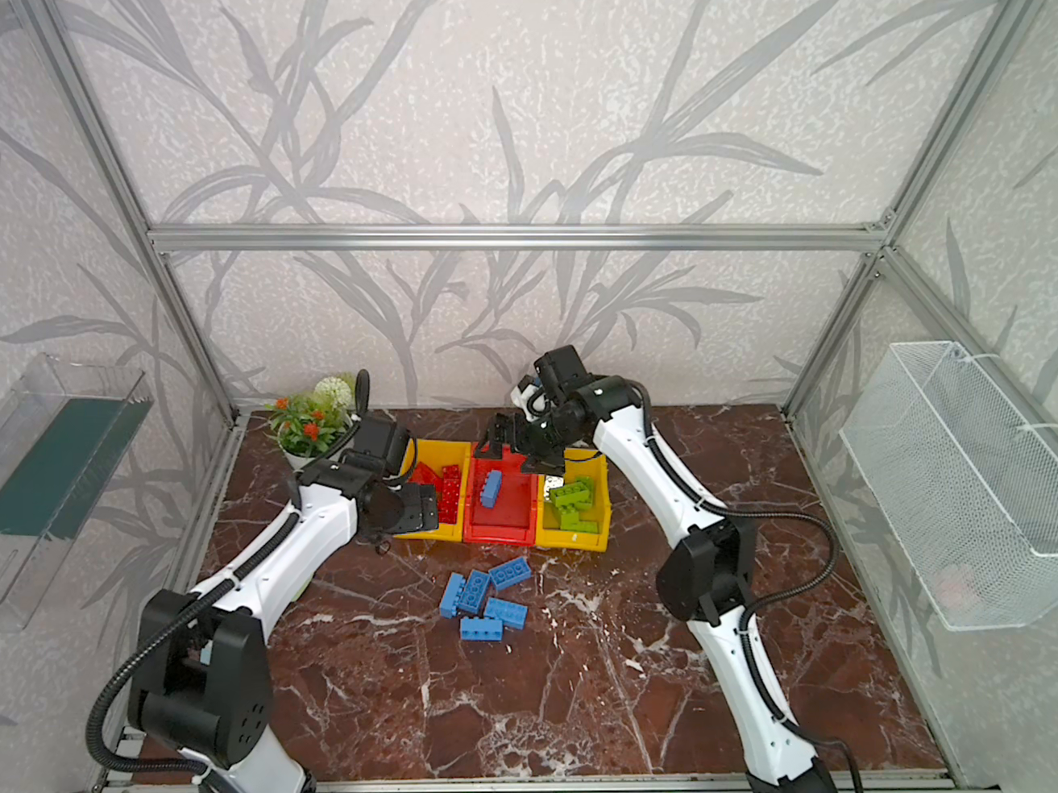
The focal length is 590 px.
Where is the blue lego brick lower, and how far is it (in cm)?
(481, 629), 90.6 cm
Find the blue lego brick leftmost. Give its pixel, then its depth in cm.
(455, 581), 95.1 cm
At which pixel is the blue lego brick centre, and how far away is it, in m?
(513, 615), 0.932 m
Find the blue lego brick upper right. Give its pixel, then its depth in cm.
(508, 575), 96.6 cm
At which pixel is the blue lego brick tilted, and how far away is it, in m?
(470, 597), 0.944 m
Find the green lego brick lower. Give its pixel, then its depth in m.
(573, 498), 1.043 m
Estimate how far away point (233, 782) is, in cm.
54.0
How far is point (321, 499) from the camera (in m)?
0.599
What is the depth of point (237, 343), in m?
1.137
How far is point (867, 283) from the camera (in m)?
1.010
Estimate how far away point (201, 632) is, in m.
0.489
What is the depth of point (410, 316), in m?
1.102
